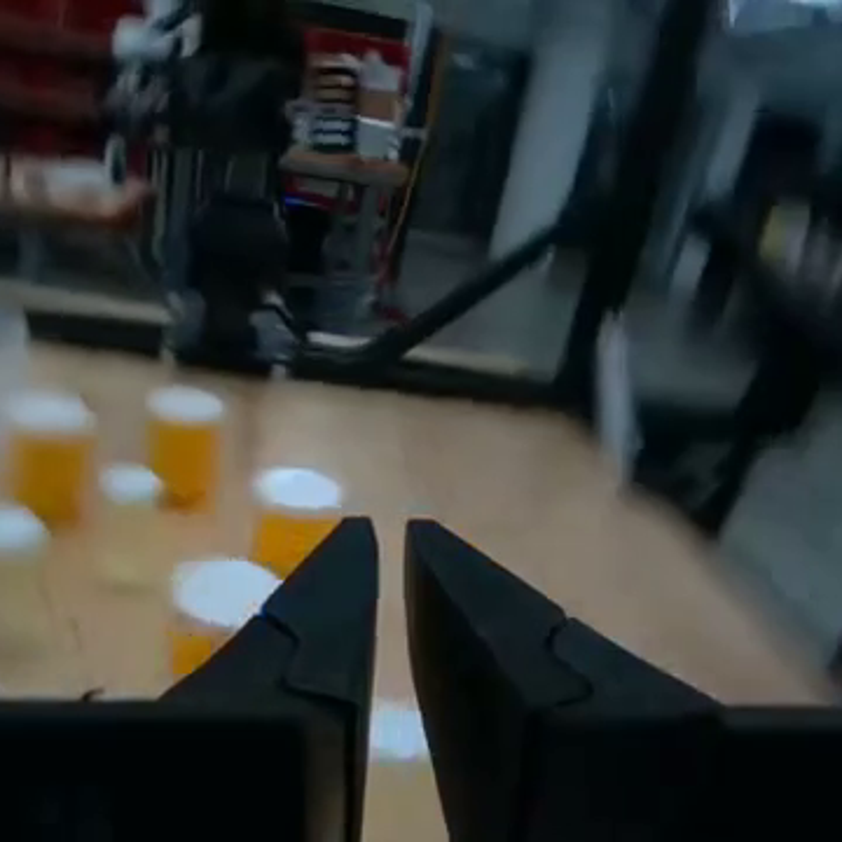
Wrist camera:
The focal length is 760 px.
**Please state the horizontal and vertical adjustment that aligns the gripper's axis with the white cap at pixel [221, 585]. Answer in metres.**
0.053 metres to the left, 0.106 metres down.

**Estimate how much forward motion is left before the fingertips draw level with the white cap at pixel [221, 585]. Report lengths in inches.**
6.5 inches.

